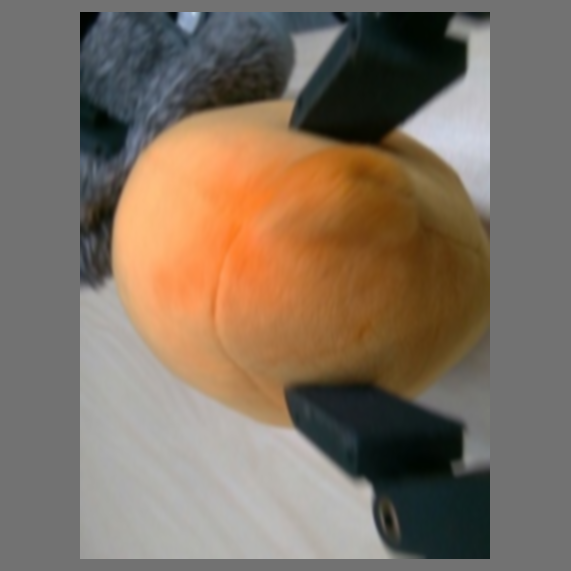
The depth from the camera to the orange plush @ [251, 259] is 7.7 centimetres.
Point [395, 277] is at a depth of 7.9 centimetres.
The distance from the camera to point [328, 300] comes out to 7.8 centimetres.
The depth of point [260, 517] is 22.2 centimetres.
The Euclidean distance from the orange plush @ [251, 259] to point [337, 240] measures 1.8 centimetres.
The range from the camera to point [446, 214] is 8.5 centimetres.
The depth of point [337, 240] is 7.6 centimetres.
